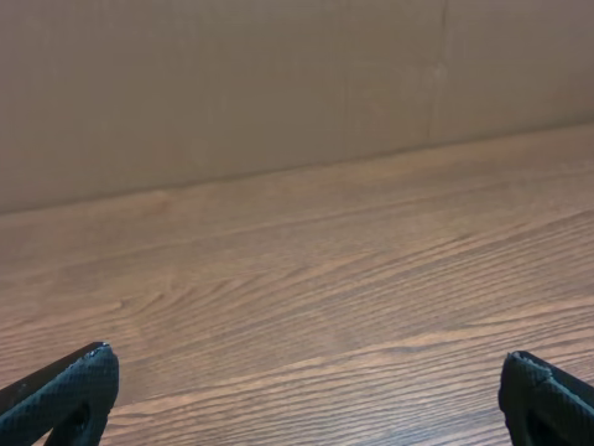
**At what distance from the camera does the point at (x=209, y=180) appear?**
62.3 cm

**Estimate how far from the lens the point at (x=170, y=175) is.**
60.6 cm

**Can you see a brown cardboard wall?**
yes

